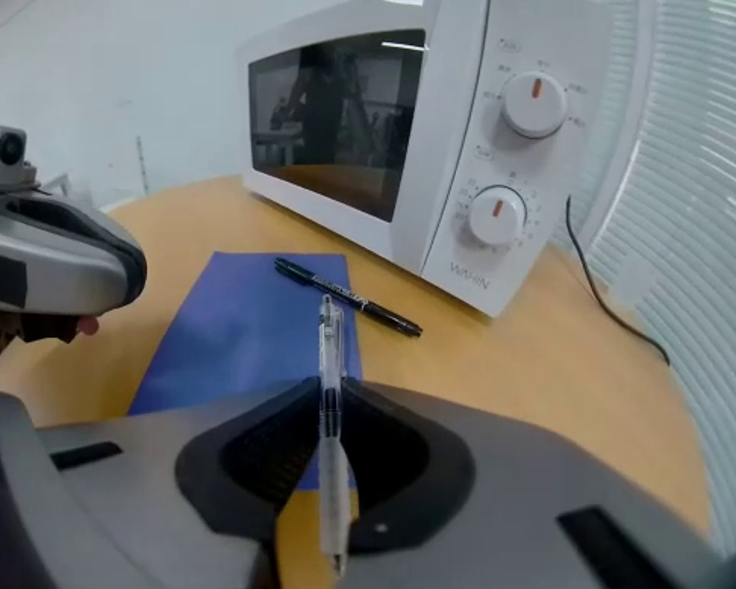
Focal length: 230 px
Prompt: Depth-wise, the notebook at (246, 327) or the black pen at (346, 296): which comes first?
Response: the notebook

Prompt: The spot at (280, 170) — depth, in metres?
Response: 0.265 metres

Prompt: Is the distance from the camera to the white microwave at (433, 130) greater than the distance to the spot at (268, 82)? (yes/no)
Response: no

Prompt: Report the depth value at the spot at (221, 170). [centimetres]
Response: 110.3 centimetres

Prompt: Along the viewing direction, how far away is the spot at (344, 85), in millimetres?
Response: 158 millimetres

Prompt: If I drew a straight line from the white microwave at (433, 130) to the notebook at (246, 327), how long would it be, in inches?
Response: 8.0 inches

